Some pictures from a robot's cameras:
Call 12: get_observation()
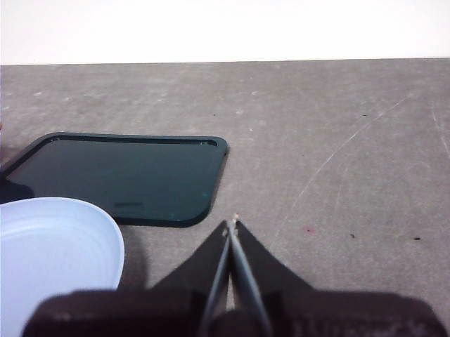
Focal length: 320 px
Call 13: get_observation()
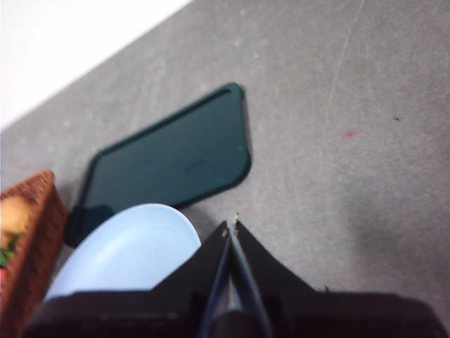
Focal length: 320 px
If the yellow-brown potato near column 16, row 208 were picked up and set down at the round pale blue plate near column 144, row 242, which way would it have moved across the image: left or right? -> right
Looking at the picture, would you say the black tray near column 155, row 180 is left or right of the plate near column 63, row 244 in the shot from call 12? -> right
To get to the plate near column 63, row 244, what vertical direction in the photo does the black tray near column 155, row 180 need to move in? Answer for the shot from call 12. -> down
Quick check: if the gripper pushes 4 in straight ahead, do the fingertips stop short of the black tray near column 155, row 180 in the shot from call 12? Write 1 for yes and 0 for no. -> 1
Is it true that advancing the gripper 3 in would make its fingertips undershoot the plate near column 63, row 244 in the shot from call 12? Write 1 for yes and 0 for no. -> 1
